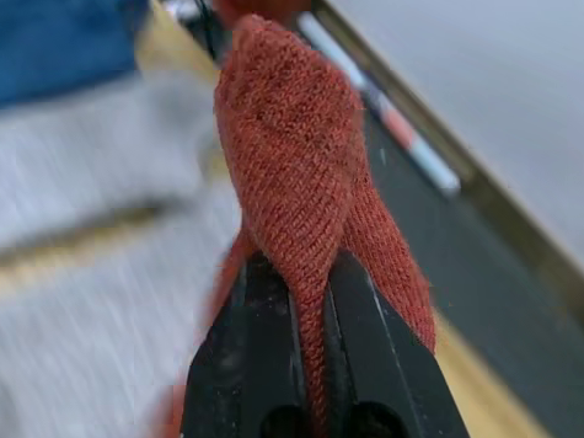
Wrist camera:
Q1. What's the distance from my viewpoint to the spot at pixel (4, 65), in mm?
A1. approximately 254 millimeters

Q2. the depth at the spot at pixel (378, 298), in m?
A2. approximately 0.072 meters

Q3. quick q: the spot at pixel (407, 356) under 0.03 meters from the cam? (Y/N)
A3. N

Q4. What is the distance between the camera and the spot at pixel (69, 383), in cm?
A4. approximately 19.0 centimeters

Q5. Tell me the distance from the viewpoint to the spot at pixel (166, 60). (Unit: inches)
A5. approximately 11.3 inches

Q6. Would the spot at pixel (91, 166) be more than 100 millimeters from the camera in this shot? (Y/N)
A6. Y

